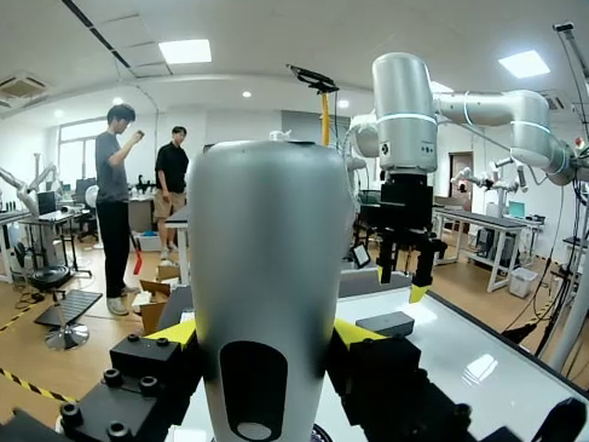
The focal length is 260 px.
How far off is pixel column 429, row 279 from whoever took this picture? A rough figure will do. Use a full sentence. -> From where the picture was taken, pixel column 429, row 279 is about 33 cm away.
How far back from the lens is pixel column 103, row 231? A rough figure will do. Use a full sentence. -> The range from the camera to pixel column 103, row 231 is 153 cm.
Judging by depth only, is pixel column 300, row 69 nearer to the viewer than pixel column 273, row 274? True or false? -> False
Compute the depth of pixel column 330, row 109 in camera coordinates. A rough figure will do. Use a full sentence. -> Pixel column 330, row 109 appears at a camera distance of 488 cm.
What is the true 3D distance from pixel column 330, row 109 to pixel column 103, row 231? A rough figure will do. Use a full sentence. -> The distance of pixel column 330, row 109 from pixel column 103, row 231 is about 465 cm.
